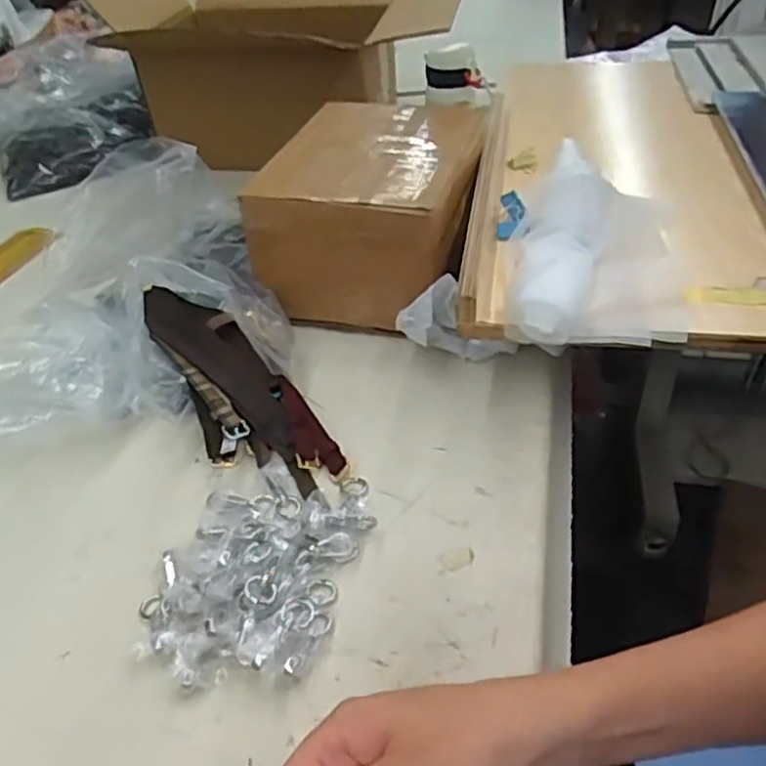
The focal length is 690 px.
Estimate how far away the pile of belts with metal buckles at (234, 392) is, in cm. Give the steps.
Opposite edges: (152, 286), (307, 497)
Actual span ≈ 24.8 cm
Span in pixels = √((307 − 152)² + (497 − 286)²) = 262 px
Depth = focal length × actual span / span in pixels = 690 × 24.8 / 262 = 65.3 cm
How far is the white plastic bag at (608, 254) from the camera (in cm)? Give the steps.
Opposite edges: (570, 139), (570, 344)
Actual span ≈ 18.9 cm
Span in pixels = 344 − 139 = 205 px
Depth = focal length × actual span / span in pixels = 690 × 18.9 / 205 = 63.6 cm
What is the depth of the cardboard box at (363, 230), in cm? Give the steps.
Opposite edges: (239, 205), (470, 205)
Actual span ≈ 26.4 cm
Span in pixels = 470 − 239 = 231 px
Depth = focal length × actual span / span in pixels = 690 × 26.4 / 231 = 78.9 cm
